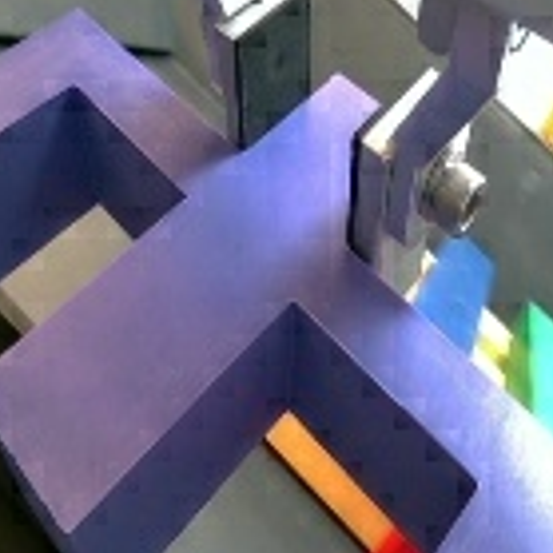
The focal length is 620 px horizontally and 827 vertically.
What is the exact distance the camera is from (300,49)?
144 millimetres

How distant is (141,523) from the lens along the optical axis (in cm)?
10.8

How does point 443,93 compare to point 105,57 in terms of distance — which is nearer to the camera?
point 443,93

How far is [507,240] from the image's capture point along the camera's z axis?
54.5 centimetres

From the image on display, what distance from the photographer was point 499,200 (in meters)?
0.55

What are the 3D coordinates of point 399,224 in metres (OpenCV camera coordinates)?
(0.024, -0.007, 0.119)

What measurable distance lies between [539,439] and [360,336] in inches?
1.36

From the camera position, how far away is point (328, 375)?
0.12 metres

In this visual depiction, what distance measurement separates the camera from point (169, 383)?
109 millimetres

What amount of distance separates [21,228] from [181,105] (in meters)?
0.05

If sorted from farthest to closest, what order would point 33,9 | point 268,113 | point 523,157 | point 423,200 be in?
point 523,157
point 33,9
point 268,113
point 423,200

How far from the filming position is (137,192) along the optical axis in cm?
15.1

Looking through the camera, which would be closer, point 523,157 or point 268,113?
point 268,113

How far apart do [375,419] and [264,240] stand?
0.04 metres

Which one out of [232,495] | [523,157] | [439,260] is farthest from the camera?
[523,157]

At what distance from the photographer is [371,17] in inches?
22.48

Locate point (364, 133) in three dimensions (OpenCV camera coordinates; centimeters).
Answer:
(1.6, -1.9, 11.4)

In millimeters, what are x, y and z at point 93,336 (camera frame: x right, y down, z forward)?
(-33, 8, 113)

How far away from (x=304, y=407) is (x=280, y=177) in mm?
38

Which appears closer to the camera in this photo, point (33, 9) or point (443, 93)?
point (443, 93)

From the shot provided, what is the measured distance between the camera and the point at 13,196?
156mm

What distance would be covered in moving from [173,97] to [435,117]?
71mm

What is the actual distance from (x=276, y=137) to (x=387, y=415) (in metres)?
0.06
